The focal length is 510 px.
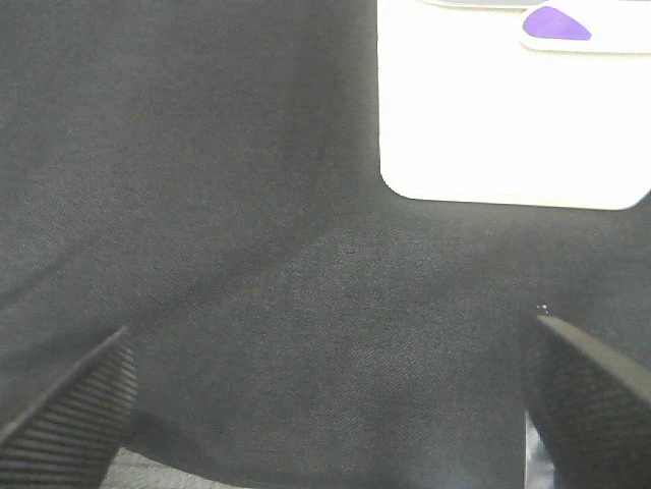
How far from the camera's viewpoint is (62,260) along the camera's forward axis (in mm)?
399

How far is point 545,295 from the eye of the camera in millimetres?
382

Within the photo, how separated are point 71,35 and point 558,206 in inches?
20.46

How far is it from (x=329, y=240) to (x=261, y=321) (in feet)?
0.279

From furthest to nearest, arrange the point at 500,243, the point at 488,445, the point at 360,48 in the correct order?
the point at 360,48
the point at 500,243
the point at 488,445

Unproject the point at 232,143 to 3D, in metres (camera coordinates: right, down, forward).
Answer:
(-0.086, -0.077, 0.468)

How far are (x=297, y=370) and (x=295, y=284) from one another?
66mm

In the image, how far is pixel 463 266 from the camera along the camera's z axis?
0.396 metres

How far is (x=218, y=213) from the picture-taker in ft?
1.392

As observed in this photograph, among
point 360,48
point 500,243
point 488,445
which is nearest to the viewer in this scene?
point 488,445

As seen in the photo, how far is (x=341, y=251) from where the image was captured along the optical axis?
404 mm

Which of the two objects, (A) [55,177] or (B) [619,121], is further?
(A) [55,177]

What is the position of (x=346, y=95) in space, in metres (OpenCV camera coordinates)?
(0.020, -0.130, 0.504)

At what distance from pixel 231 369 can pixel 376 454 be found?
11.1 cm

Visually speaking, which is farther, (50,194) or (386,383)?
(50,194)

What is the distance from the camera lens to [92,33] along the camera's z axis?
55.6 cm

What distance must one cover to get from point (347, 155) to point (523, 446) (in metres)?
0.266

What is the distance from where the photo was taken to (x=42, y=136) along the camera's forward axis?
473mm

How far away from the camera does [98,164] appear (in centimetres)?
45.3

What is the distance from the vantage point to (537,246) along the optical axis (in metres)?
0.406

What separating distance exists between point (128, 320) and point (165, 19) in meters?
0.360

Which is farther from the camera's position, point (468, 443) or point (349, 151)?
point (349, 151)

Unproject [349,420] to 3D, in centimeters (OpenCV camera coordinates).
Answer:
(1.5, 12.5, 33.2)
